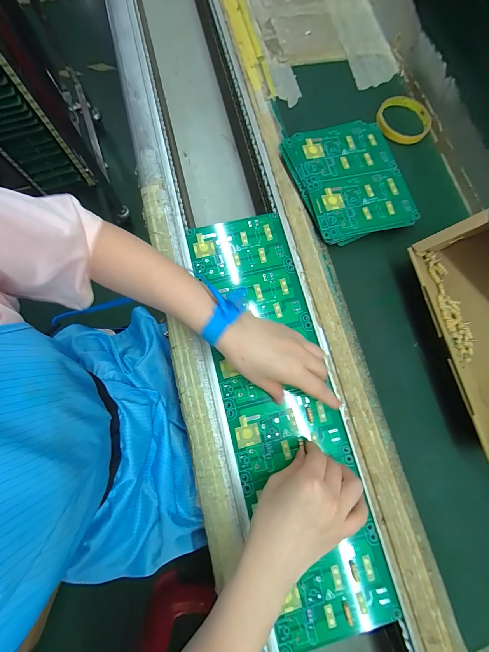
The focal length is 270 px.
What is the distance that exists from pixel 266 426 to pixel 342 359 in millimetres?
126

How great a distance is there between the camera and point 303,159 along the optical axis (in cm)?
38.4

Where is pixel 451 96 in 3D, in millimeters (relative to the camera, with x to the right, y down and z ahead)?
(299, -331, 392)

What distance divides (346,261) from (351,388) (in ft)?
0.566

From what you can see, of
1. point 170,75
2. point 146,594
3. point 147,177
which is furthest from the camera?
point 146,594

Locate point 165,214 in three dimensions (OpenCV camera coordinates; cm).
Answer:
(-10.9, -15.5, 37.7)

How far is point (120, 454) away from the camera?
0.392 meters

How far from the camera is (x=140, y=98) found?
43.4cm

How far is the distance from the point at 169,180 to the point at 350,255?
11.15 inches

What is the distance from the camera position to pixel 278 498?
0.257 metres

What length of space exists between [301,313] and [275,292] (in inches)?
1.78

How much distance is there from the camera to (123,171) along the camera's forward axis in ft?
4.420

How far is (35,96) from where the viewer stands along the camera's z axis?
711 millimetres

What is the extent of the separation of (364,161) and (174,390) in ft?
1.515

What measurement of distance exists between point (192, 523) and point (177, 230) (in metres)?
0.443

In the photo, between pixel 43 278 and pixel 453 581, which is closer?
pixel 43 278

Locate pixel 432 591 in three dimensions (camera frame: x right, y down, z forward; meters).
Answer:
(0.200, 0.283, 0.289)

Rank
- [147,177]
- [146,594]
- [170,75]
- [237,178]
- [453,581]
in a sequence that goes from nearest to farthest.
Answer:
[453,581], [147,177], [237,178], [170,75], [146,594]

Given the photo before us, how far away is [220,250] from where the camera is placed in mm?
383

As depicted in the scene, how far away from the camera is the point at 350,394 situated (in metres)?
0.333

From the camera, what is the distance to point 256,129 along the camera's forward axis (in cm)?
42.6

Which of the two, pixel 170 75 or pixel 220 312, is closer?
pixel 220 312

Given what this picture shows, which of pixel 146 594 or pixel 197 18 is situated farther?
pixel 146 594
